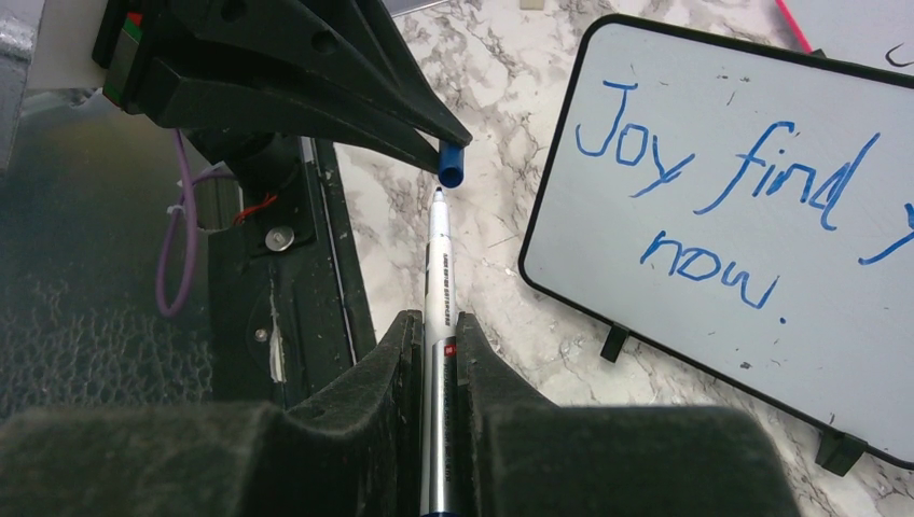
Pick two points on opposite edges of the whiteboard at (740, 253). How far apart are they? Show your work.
Real size ≈ 21.3 cm
Edge pixels: (714, 372), (785, 50)
Size in the image = √((785 - 714)² + (372 - 50)²) = 330 px
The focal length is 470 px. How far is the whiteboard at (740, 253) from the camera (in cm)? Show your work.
Distance = focal length × real size / size in the image = 470 × 21.3 / 330 = 30.3 cm
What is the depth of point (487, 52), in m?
0.58
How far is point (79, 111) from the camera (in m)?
0.62
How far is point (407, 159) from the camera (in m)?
0.21
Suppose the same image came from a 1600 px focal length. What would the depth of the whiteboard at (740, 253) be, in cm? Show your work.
Distance = focal length × real size / size in the image = 1600 × 21.3 / 330 = 103.3 cm
